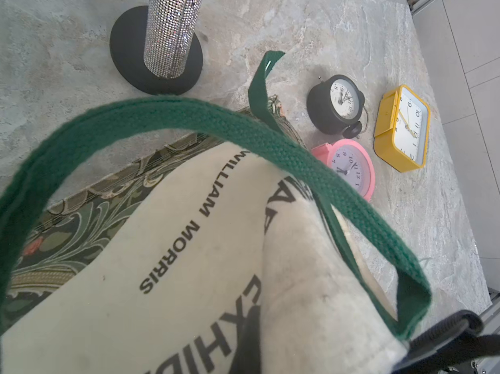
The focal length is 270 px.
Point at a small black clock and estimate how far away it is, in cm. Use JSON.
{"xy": [336, 97], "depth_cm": 45.0}
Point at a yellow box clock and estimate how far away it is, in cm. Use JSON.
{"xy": [400, 145], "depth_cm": 49.7}
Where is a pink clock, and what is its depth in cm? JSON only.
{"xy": [344, 155], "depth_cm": 44.9}
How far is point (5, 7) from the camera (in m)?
0.283
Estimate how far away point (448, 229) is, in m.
0.583
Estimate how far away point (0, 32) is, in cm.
27.7
